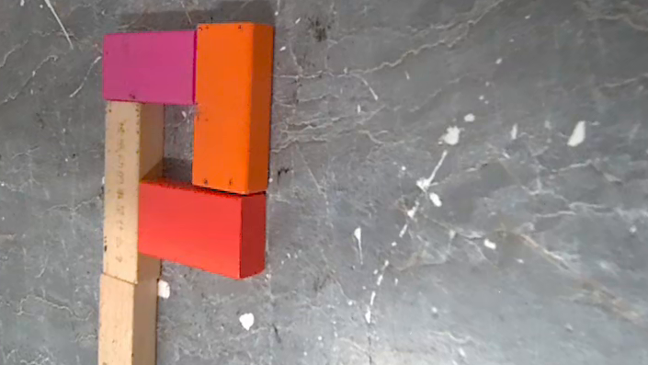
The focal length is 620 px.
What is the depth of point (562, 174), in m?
0.177
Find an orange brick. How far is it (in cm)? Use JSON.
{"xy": [231, 131], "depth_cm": 23.6}
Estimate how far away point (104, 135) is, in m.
0.308
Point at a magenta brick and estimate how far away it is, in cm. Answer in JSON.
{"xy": [145, 62], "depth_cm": 26.5}
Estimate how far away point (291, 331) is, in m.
0.237
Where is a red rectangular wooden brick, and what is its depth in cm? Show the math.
Pixel: (200, 226)
Endpoints: (196, 268), (207, 189)
Apparent span = √((207 - 196)² + (268 - 189)²) = 80 px
True span ≈ 3.0 cm
Distance from the camera = focal length · true span / apparent span = 620 · 3.0 / 80 = 23.2 cm
